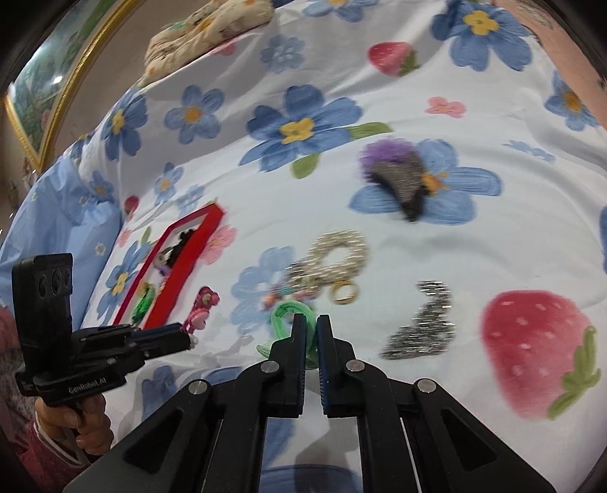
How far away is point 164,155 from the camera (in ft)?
1.78

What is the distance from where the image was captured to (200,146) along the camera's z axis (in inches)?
20.68

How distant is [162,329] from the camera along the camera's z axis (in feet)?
0.54

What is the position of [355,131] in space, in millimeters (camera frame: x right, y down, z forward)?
(85, -234, 373)

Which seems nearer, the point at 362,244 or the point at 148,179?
the point at 362,244

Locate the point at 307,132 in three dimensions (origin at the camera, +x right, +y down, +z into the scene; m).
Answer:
(-0.002, -0.267, 0.440)

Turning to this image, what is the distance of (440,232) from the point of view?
0.18m

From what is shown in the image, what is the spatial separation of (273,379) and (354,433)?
0.09 meters

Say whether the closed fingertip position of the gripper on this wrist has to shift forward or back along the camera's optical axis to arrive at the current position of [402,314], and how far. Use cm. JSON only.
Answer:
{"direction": "forward", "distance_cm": 3.4}

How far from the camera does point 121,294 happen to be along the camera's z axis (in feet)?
1.48

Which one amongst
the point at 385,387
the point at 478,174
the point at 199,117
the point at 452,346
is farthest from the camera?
the point at 199,117

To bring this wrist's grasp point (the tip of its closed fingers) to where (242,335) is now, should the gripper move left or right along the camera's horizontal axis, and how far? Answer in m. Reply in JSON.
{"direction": "left", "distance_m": 0.066}

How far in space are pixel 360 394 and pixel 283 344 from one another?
0.04m

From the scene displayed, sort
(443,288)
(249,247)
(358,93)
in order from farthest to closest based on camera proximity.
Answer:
(358,93) → (249,247) → (443,288)

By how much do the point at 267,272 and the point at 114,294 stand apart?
533 mm

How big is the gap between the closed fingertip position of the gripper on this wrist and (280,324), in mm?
24

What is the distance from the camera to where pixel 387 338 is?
0.16 m

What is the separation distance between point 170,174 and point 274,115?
1.175 feet

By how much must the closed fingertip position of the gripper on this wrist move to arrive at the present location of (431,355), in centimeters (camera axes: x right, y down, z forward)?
(8.2, 2.7, 0.3)

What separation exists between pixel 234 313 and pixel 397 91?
0.51 meters

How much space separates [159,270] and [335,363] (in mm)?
467

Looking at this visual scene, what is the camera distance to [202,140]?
51.6 centimetres

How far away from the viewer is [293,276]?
0.24 m

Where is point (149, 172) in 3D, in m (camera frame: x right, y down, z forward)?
(-0.507, -0.280, 0.584)

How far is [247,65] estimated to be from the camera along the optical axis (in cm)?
40.0

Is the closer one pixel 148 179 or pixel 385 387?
pixel 385 387

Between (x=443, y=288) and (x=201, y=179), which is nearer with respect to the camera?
(x=443, y=288)
